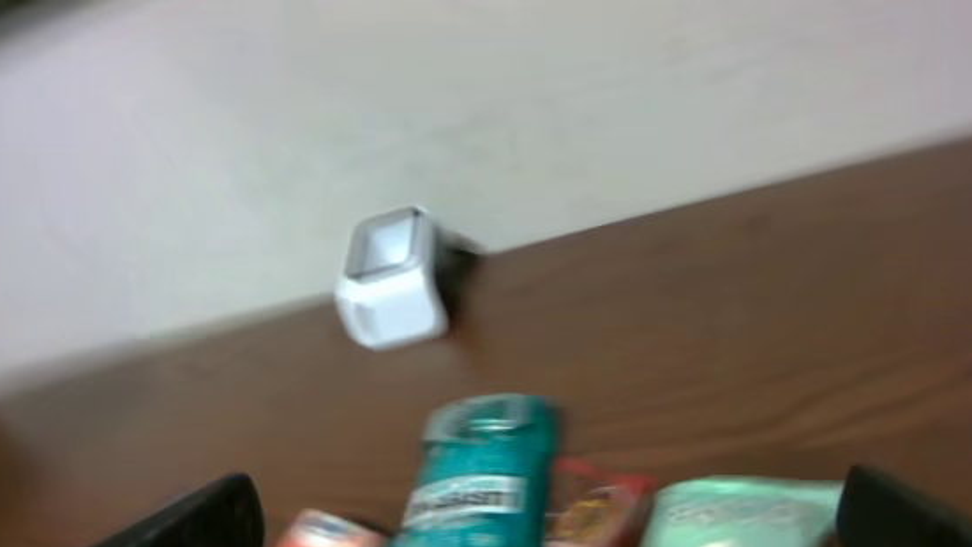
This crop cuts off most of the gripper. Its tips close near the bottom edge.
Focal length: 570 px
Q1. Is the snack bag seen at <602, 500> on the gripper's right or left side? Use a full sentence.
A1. To line up with the snack bag seen at <602, 500>, the gripper must shift right.

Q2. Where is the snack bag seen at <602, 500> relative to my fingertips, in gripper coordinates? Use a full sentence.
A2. The TCP reaches the snack bag seen at <602, 500> after a tool-frame translation of 3 centimetres to the right, 13 centimetres down and 15 centimetres forward.

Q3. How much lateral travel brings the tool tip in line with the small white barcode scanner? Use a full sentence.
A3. The off-center distance of the small white barcode scanner from the gripper centerline is 12 centimetres to the left.

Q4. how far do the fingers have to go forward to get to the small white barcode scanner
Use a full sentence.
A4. The gripper's remaining advance to be level with the small white barcode scanner is 40 centimetres.

